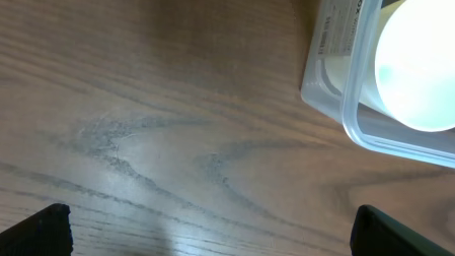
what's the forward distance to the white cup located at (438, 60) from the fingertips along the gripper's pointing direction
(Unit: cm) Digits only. 10.7
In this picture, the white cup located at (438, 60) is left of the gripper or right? right
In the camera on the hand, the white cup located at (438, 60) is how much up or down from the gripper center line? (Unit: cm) up by 1.6
